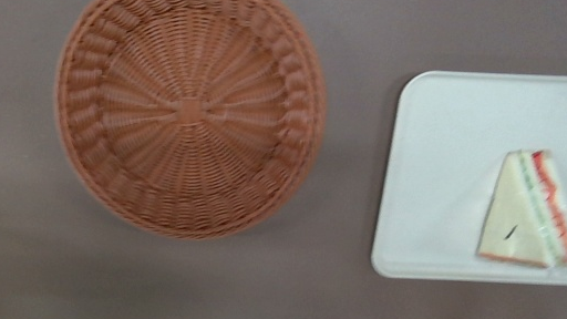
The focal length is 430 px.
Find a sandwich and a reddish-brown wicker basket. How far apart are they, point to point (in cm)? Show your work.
Sandwich: pixel (527, 226), depth ≈ 49.1 cm
Reddish-brown wicker basket: pixel (189, 99), depth ≈ 50.0 cm
Difference across the image ≈ 41.6 cm
Depth difference = 50.0 − 49.1 = 0.9 cm
Distance = √(difference across the image² + depth difference²) = √(41.6² + 0.9²) = 41.6 cm
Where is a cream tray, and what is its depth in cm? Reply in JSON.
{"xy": [441, 165], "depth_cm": 53.2}
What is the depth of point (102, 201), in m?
0.506
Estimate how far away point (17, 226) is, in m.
0.579
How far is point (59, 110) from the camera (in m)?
0.467
